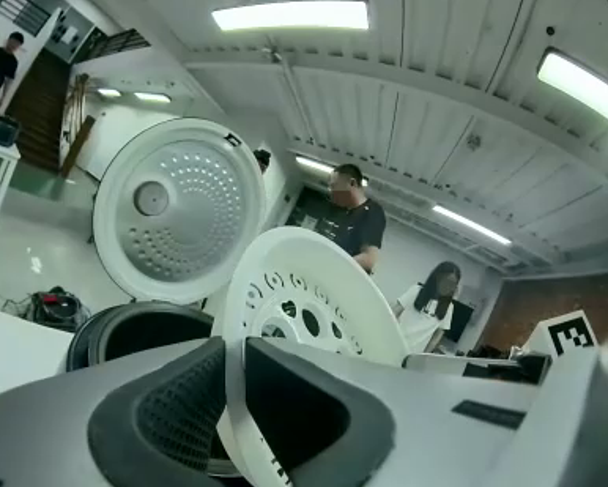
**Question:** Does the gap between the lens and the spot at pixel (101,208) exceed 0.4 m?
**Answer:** nope

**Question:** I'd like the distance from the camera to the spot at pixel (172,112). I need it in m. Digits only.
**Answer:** 3.6

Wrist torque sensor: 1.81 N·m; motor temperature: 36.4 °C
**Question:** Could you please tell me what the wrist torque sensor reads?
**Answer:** The wrist torque sensor reads 1.81 N·m.

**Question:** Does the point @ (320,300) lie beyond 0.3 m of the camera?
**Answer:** nope

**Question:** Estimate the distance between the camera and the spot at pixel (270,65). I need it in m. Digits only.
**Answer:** 2.0

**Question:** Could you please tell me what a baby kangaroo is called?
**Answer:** A joey

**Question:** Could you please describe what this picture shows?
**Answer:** A gripper holds a round white piece with holes in it, with another round perforated piece and a few people in a bright indoor space behind it.

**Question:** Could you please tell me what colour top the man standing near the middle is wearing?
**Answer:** Black

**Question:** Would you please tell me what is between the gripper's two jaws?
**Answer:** The edge of a round white piece with holes is between the two jaws.

